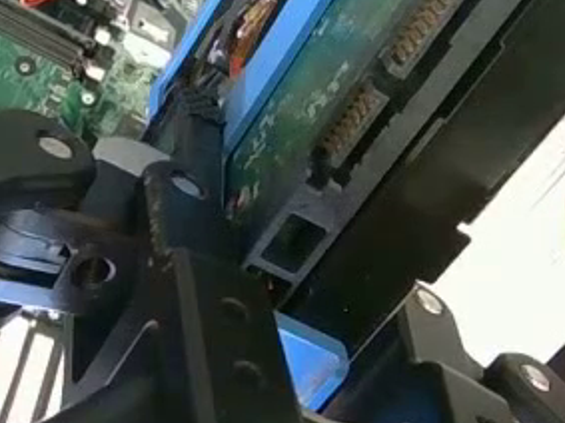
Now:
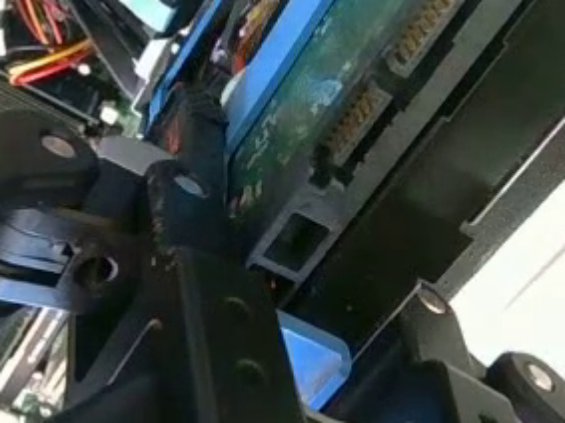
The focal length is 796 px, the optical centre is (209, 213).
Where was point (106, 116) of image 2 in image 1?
[100, 38]
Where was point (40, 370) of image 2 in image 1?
hidden
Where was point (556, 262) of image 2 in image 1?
hidden
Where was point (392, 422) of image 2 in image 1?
on the gripper
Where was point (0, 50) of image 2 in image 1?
out of view
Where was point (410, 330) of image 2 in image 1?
on the gripper
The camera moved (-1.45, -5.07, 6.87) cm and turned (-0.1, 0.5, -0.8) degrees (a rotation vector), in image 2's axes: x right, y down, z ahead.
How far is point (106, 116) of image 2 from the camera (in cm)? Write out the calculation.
Same point in image 1: (100, 38)
Lens distortion: small
With the camera's turn undone = (100, 38) rotated by (0.1, -0.5, 0.8) degrees = (95, 35)
Parallax in y = 35 − 116 = -81 px
Pixels from centre = 35 − 213 = -178 px
Depth = (focal length × move down − pixels from centre × move ahead) ÷ parallax = (796 × (-5.07) − (-178) × 6.87) ÷ (-81) = (-4035.72 − (-1222.86)) ÷ (-81) = -2812.86 ÷ (-81) = 34.7 cm
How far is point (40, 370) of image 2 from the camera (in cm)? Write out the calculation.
Same point in image 1: hidden, so can't triangulate
Depth ≈ 43.7 cm
